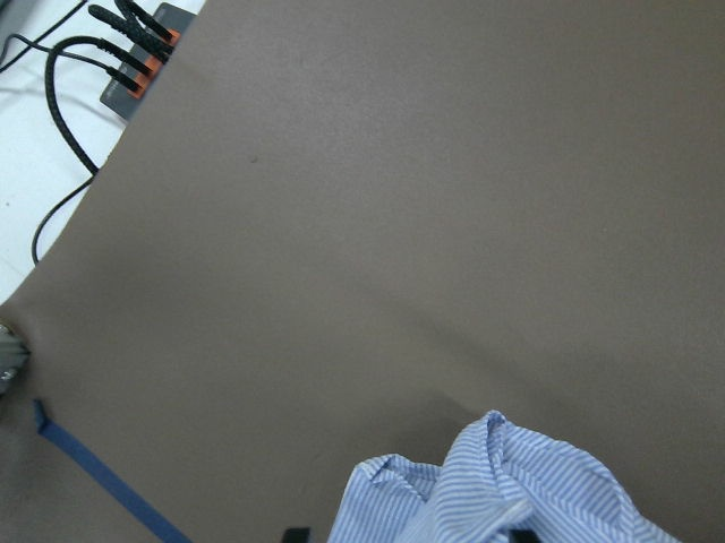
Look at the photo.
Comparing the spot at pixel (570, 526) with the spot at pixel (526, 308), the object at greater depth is the spot at pixel (526, 308).
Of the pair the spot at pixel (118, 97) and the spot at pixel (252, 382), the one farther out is the spot at pixel (118, 97).
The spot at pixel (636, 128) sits 24 centimeters from the camera.
